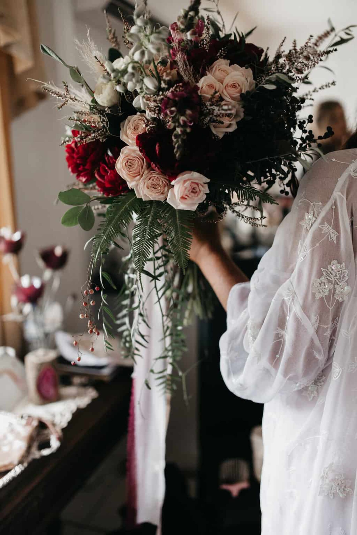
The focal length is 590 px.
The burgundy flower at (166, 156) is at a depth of 106.6 cm.
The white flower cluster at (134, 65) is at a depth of 105.2 cm.
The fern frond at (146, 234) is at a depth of 109.5 cm.
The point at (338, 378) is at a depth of 108.0 cm.
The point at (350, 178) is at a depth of 105.2 cm.
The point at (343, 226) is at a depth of 103.8 cm.
